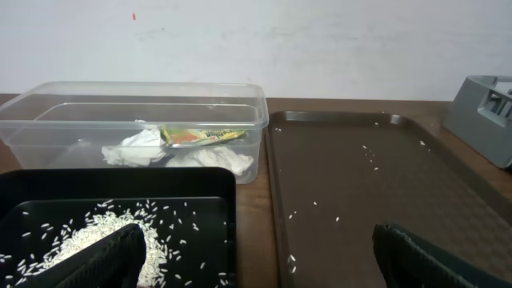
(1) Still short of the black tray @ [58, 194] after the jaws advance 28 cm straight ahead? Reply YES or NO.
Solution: NO.
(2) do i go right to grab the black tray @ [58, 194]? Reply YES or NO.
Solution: NO.
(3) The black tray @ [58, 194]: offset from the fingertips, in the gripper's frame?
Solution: Left by 24.1 cm, down by 11.8 cm, forward by 18.0 cm.
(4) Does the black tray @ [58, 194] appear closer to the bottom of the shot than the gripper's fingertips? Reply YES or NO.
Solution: NO.
